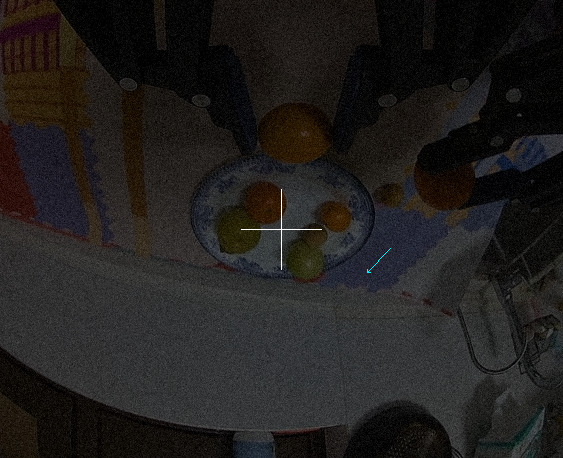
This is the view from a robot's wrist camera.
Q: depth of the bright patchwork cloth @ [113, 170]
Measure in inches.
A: 9.5
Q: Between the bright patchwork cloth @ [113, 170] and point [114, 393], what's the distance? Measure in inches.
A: 11.0
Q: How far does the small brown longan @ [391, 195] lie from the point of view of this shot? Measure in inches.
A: 9.9
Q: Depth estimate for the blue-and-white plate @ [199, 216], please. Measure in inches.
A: 11.2
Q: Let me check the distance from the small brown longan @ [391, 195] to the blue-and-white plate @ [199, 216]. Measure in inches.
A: 8.5
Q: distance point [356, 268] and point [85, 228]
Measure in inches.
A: 17.2
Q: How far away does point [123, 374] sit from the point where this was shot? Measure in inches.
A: 9.6
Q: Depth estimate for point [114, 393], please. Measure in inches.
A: 8.7
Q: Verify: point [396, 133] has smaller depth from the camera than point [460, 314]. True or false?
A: True.
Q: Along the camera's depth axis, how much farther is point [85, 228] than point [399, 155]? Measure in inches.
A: 3.0
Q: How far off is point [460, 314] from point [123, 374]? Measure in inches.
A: 21.8
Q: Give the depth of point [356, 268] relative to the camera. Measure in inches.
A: 15.4
